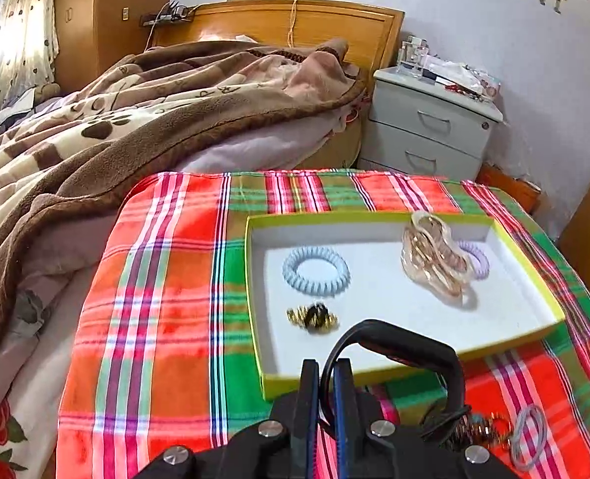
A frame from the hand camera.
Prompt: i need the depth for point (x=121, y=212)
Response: 32.4 cm.

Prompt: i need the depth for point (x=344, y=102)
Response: 72.5 cm.

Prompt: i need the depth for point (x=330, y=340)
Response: 21.0 cm.

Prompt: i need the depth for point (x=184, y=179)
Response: 35.1 cm.

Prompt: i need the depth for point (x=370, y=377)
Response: 17.2 cm.

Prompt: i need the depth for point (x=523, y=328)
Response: 22.5 cm.

